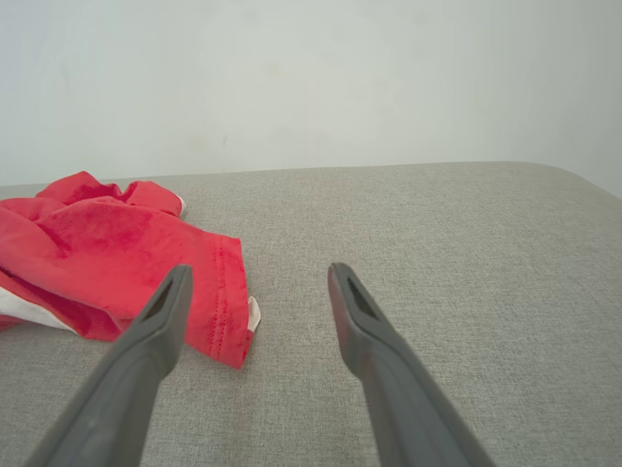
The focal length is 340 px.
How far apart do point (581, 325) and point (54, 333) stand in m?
0.346

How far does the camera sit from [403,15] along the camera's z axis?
1.853 feet

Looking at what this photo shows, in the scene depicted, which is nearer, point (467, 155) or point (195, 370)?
point (195, 370)

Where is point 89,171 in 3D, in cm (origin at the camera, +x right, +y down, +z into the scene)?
(-44.9, -12.9, 65.3)

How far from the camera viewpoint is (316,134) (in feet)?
2.108

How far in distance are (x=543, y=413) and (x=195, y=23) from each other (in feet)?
2.127

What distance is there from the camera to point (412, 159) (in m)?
0.671

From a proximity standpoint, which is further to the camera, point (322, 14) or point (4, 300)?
point (322, 14)

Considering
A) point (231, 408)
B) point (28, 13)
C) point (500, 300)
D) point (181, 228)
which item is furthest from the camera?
point (28, 13)

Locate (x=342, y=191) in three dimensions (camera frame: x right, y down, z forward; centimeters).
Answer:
(3.4, -4.6, 38.5)

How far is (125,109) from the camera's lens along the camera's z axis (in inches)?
23.80

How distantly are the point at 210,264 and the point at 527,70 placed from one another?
64.4 cm

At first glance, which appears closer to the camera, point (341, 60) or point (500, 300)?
point (500, 300)

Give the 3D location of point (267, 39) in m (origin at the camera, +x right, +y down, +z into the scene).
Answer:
(-0.072, -0.312, 0.569)

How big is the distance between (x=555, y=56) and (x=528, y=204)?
1.278ft

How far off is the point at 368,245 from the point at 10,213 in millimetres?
277

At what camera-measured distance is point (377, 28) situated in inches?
22.48

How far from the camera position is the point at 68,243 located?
216 mm

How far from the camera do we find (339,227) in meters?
0.312

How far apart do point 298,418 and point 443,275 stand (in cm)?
15.0

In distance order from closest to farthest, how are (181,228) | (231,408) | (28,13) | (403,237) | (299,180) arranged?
(231,408) → (181,228) → (403,237) → (299,180) → (28,13)

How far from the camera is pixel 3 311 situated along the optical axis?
185mm

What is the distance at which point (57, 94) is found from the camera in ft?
1.921
